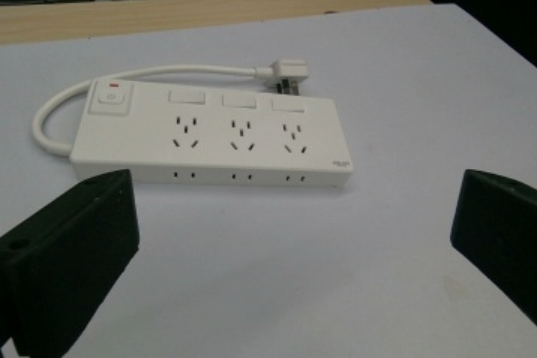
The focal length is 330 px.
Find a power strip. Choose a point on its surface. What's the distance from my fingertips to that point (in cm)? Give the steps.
Where the fingertips would meet: pixel (302, 184), depth ≈ 11.2 cm
Power strip: pixel (189, 135), depth ≈ 25.1 cm
Ahead = object depth - fingertip depth = 25.1 - 11.2 = 13.9 cm
Right of the fingertips ≈ -7.4 cm
Down from the fingertips ≈ -3.5 cm
Distance = √(ahead² + right² + down²) = √(13.9² + (-7.4)² + (-3.5)²) = 16.1 cm
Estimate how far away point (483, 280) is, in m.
0.264
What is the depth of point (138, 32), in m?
0.376
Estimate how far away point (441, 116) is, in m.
0.376
